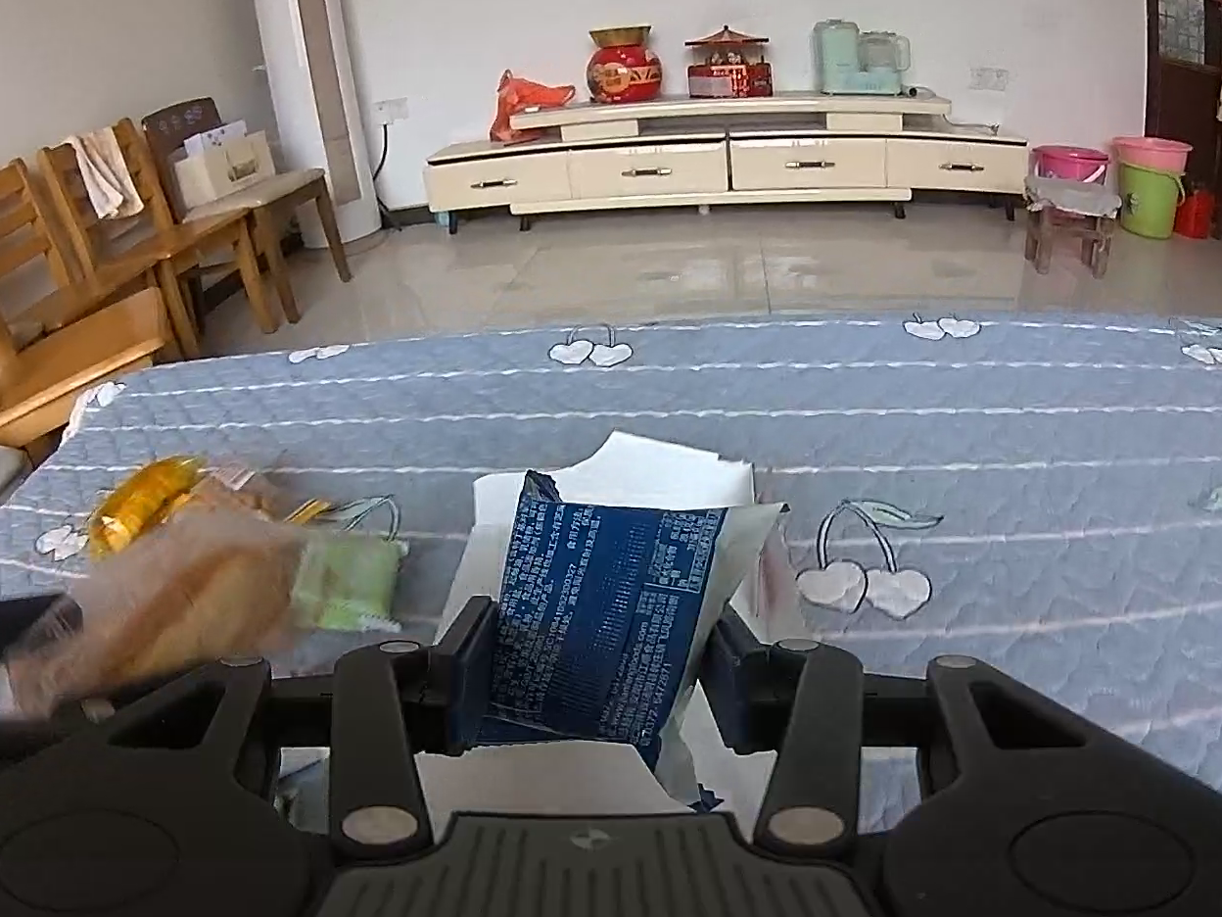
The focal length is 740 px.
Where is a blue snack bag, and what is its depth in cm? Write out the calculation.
Pixel: (610, 612)
Opposite edges: (582, 739), (624, 505)
Size in pixels = √((624 − 582)² + (739 − 505)²) = 238 px
Actual size ≈ 4.0 cm
Distance = focal length × actual size ÷ size in pixels = 740 × 4.0 ÷ 238 = 12.4 cm
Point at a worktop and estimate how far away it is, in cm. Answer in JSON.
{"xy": [1031, 446], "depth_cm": 28.7}
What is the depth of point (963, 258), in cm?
192.8
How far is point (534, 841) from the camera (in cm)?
5.8
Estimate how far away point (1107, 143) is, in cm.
202.0
